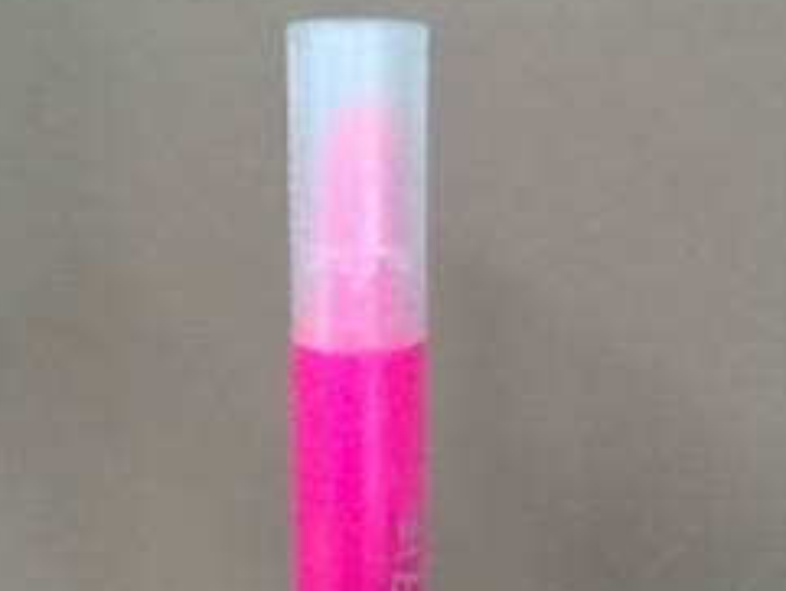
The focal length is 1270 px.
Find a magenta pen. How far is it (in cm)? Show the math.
Position in the image: (353, 70)
Edges: (295, 559), (422, 559)
Size in pixels = 422 - 295 = 127 px
True size: about 1.5 cm
Depth = focal length * true size / size in pixels = 1270 * 1.5 / 127 = 15.0 cm
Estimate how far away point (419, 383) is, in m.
0.15
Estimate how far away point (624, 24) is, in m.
0.27
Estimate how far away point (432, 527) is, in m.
0.29
